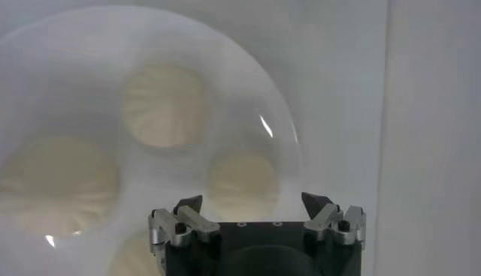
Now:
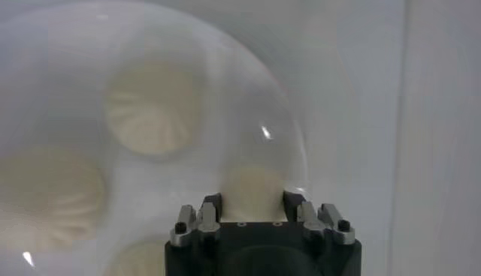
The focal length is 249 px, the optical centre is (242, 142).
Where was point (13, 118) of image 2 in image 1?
[36, 110]
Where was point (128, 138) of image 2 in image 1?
[140, 132]
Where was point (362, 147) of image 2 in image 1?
[350, 148]
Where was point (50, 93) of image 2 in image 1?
[71, 88]
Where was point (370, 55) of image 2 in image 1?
[357, 65]
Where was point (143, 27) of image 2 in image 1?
[158, 32]
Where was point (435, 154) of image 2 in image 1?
[415, 157]
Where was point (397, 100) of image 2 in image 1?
[381, 107]
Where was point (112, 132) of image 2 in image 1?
[125, 126]
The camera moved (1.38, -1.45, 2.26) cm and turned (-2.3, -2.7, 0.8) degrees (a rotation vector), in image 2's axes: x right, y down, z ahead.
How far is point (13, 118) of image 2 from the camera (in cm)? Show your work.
In image 1: (36, 110)
Lens distortion: small
With the camera's turn undone = (36, 110) rotated by (2.3, 2.7, -0.8) degrees = (53, 104)
Parallax in x = 53 - 13 = 40 px
Pixels from centre = 53 - 242 = -189 px
Depth = (focal length * move right - pixels from centre * move ahead) / parallax = (249 * 1.38 - (-189) * 2.26) / 40 = (343.62 - (-427.14)) / 40 = 770.76 / 40 = 19.3 cm
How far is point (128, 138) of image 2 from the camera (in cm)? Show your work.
In image 1: (140, 132)
Lens distortion: small
With the camera's turn undone = (140, 132) rotated by (2.3, 2.7, -0.8) degrees = (153, 124)
Parallax in x = 153 - 128 = 25 px
Pixels from centre = 153 - 242 = -89 px
Depth = (focal length * move right - pixels from centre * move ahead) / parallax = (249 * 1.38 - (-89) * 2.26) / 25 = (343.62 - (-201.14)) / 25 = 544.76 / 25 = 21.8 cm
